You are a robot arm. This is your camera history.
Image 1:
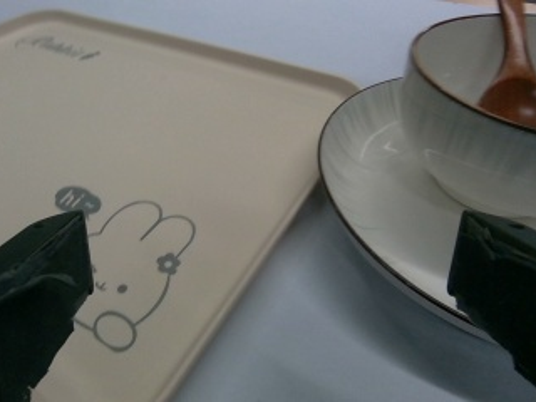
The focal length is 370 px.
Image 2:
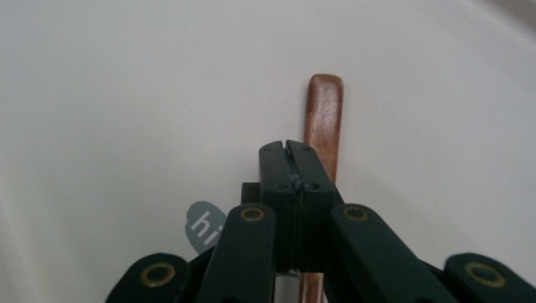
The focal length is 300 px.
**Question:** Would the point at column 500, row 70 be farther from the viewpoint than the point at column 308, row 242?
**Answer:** Yes

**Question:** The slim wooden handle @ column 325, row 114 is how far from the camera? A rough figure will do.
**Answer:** ~0.14m

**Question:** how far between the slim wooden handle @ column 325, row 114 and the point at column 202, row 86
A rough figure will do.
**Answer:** ~0.06m

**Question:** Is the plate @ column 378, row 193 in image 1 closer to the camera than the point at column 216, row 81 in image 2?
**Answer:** No

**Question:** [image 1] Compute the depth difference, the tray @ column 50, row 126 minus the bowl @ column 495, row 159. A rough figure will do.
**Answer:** ~0.11m

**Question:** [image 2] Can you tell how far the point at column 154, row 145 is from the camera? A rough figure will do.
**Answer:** ~0.14m

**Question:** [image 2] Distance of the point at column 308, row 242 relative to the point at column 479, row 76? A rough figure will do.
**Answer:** ~0.12m

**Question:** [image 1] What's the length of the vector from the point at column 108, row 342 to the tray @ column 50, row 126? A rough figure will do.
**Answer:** ~0.18m

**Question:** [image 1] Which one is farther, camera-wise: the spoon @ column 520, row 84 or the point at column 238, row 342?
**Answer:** The spoon @ column 520, row 84

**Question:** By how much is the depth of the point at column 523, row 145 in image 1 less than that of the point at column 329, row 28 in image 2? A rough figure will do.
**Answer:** 0.03m

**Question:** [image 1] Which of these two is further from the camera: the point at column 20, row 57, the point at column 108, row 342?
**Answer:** The point at column 20, row 57

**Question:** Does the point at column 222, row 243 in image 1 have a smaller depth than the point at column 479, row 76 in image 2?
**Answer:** No

